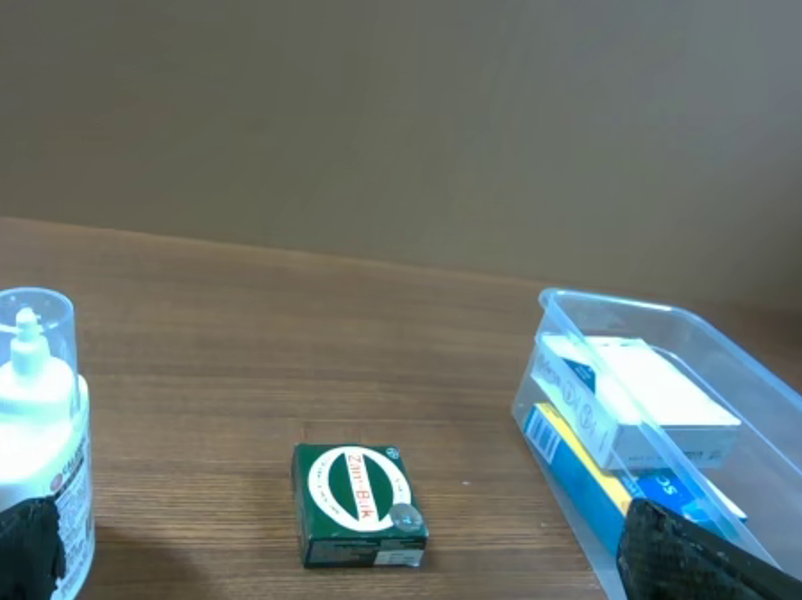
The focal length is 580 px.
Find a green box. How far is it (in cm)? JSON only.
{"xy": [356, 509], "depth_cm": 29.4}
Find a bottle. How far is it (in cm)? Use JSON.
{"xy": [34, 440], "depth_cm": 19.6}
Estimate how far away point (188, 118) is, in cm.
54.2
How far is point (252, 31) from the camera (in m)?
0.51
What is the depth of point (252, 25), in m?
0.51
